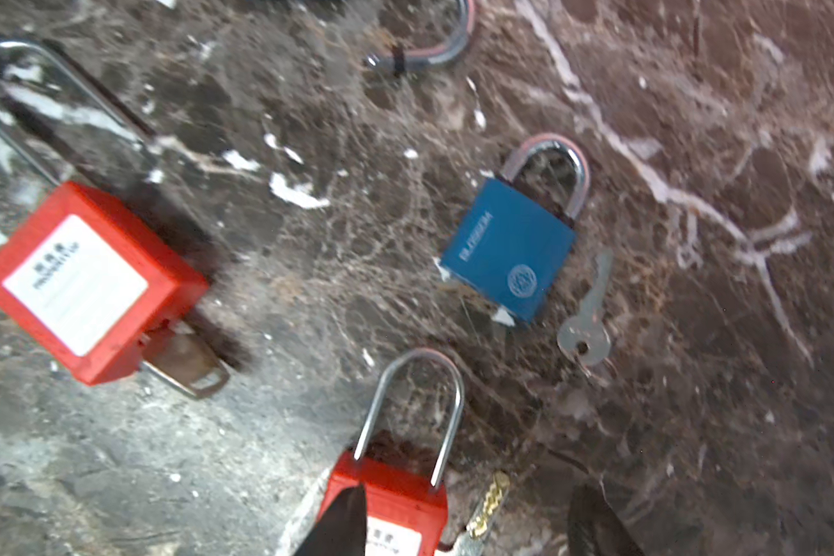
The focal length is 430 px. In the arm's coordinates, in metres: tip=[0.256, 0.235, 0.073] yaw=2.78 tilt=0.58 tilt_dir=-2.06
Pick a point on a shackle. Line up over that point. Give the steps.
Shackle: at (411, 355)
Where the gripper would land: (444, 432)
Error right in the picture ≈ -0.011 m
Error up in the picture ≈ 0.027 m
Picture right, in the arm's axes = (cos(yaw), sin(yaw)) = (cos(2.78), sin(2.78)) = (-0.935, 0.354)
Picture up, in the arm's axes = (-sin(yaw), cos(yaw)) = (-0.354, -0.935)
Move = error right × picture right + error up × picture up = -0.011 × (-0.935, 0.354) + 0.027 × (-0.354, -0.935) = (0.001, -0.029) m
Goal = tip + move = (0.256, 0.235) + (0.001, -0.029) = (0.257, 0.206) m
Length of the move = √(0.001² + (-0.029)²) = 0.029 m
Lined up before moving (within 0.02 m)? 0.029 ≥ 0.02, so no
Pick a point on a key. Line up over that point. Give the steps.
Key: at (581, 333)
Where the gripper would land: (444, 432)
Error right in the picture ≈ 0.051 m
Error up in the picture ≈ 0.032 m
Picture right, in the arm's axes = (cos(yaw), sin(yaw)) = (cos(2.78), sin(2.78)) = (-0.935, 0.354)
Picture up, in the arm's axes = (-sin(yaw), cos(yaw)) = (-0.354, -0.935)
Move = error right × picture right + error up × picture up = 0.051 × (-0.935, 0.354) + 0.032 × (-0.354, -0.935) = (-0.059, -0.012) m
Goal = tip + move = (0.256, 0.235) + (-0.059, -0.012) = (0.197, 0.223) m
Length of the move = √((-0.059)² + (-0.012)²) = 0.060 m
Lined up before moving (within 0.02 m)? 0.060 ≥ 0.02, so no
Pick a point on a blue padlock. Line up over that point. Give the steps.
Blue padlock: at (509, 248)
Where the gripper would land: (444, 432)
Error right in the picture ≈ 0.021 m
Error up in the picture ≈ 0.060 m
Picture right, in the arm's axes = (cos(yaw), sin(yaw)) = (cos(2.78), sin(2.78)) = (-0.935, 0.354)
Picture up, in the arm's axes = (-sin(yaw), cos(yaw)) = (-0.354, -0.935)
Move = error right × picture right + error up × picture up = 0.021 × (-0.935, 0.354) + 0.060 × (-0.354, -0.935) = (-0.041, -0.049) m
Goal = tip + move = (0.256, 0.235) + (-0.041, -0.049) = (0.215, 0.186) m
Length of the move = √((-0.041)² + (-0.049)²) = 0.064 m
Lined up before moving (within 0.02 m)? 0.064 ≥ 0.02, so no
